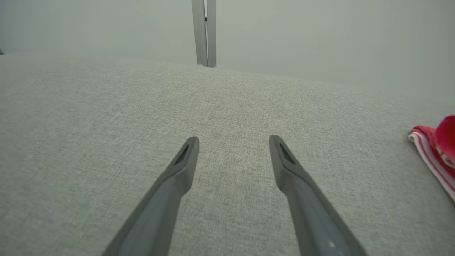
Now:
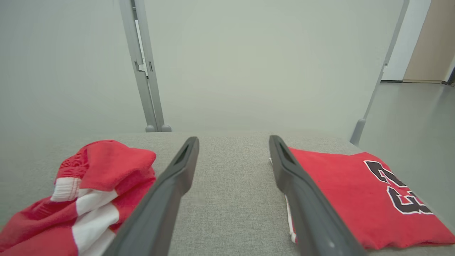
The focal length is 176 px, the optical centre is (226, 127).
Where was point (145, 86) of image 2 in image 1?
[201, 10]
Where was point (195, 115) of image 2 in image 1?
[256, 58]
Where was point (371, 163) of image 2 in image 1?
out of view
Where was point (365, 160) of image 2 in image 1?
out of view
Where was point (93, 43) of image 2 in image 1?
out of view
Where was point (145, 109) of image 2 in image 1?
[197, 42]
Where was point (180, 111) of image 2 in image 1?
[237, 50]
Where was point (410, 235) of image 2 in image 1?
out of view
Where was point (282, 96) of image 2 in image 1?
[386, 48]
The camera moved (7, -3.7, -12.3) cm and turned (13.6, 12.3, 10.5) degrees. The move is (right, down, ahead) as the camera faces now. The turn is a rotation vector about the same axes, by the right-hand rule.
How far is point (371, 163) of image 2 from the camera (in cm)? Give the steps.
In image 1: out of view, so can't triangulate
Depth: about 29.0 cm
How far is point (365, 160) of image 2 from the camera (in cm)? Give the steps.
In image 1: out of view, so can't triangulate
Depth: about 29.2 cm
